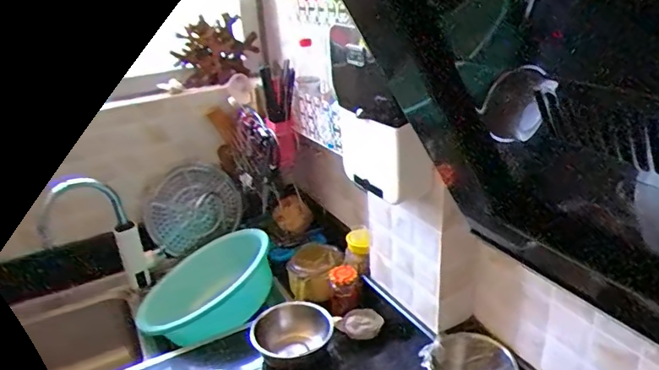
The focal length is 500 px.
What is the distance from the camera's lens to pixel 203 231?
1430 mm

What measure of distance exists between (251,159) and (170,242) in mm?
339

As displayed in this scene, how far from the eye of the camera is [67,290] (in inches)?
49.89

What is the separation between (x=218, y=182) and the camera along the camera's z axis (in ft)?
4.50

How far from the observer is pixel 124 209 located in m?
1.30

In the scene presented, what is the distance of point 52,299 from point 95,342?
6.09 inches

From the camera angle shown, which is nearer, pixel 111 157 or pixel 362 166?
pixel 362 166

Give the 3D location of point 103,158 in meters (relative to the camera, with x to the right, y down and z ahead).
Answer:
(-0.533, -0.063, 1.186)

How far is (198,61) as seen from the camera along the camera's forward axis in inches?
49.57

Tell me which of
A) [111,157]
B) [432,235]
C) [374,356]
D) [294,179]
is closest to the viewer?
[432,235]

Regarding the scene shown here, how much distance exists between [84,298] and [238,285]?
1.489 ft

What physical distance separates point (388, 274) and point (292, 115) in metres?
0.42

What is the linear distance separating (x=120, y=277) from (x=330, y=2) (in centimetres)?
88.8

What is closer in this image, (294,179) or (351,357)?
(351,357)

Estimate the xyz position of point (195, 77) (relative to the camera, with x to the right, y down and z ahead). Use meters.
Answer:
(-0.354, -0.285, 1.330)

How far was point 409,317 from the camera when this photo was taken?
3.510 feet

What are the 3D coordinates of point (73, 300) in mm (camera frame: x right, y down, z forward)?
(-647, 292, 1274)

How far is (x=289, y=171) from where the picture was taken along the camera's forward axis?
133.3 centimetres

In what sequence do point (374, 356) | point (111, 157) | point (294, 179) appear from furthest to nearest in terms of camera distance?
point (294, 179)
point (111, 157)
point (374, 356)

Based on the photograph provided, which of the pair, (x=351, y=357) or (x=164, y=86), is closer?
(x=351, y=357)

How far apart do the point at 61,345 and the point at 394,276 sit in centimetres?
86.7

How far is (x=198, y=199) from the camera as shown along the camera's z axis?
4.536 feet

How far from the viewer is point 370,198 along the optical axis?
1081 millimetres
